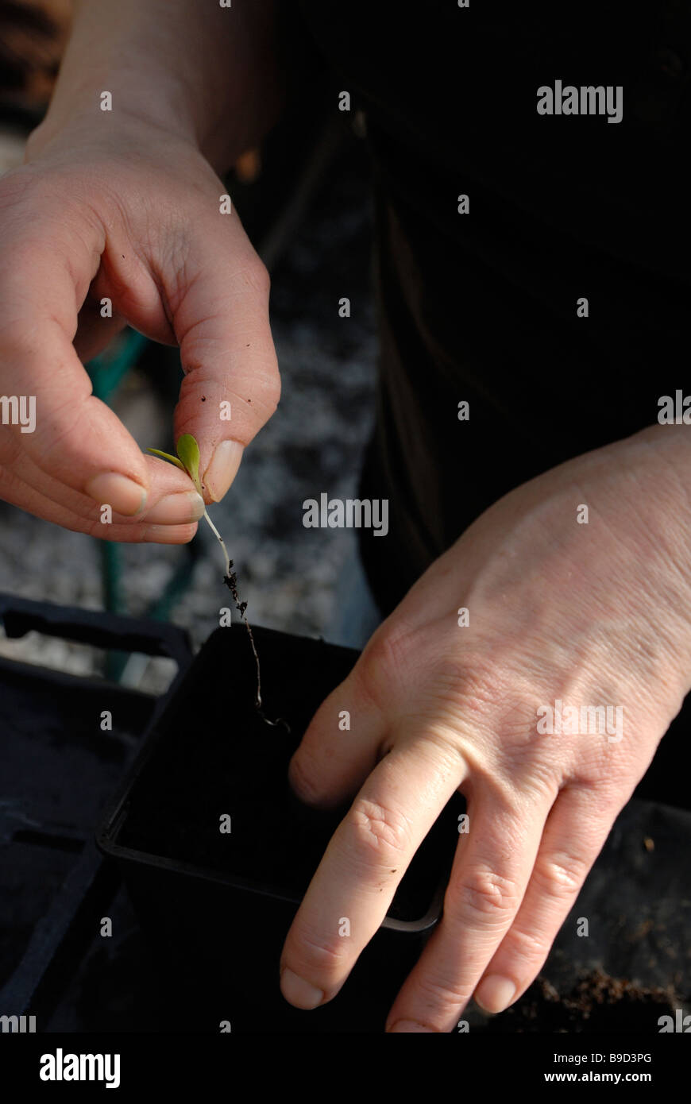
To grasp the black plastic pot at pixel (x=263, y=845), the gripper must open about 9 centimeters.
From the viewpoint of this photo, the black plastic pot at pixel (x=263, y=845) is 30 centimeters away.
